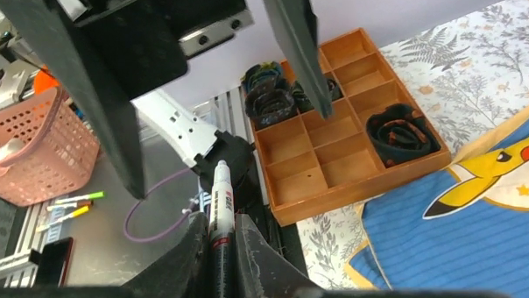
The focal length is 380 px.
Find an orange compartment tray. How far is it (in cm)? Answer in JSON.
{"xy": [325, 172], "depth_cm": 63.1}
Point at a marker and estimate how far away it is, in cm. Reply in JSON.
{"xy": [82, 210], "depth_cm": 82.3}
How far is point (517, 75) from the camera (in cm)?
59.6
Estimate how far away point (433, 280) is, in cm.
45.6
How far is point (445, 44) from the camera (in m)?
0.695
